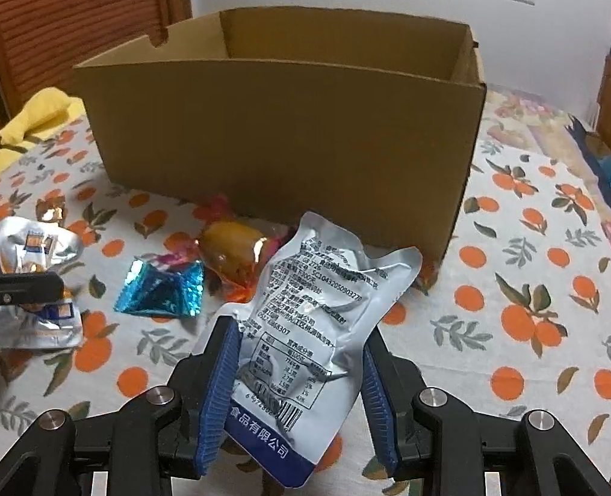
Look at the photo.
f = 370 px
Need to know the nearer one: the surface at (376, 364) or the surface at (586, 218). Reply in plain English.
Looks like the surface at (376, 364).

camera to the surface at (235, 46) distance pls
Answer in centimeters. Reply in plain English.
The camera is 41.0cm from the surface at (235, 46).

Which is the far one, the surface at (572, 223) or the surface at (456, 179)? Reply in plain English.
The surface at (572, 223) is the more distant one.

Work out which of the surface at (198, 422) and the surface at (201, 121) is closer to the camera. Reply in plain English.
The nearer one is the surface at (198, 422).

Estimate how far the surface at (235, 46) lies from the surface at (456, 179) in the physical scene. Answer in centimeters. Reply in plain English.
Roughly 35.2cm.

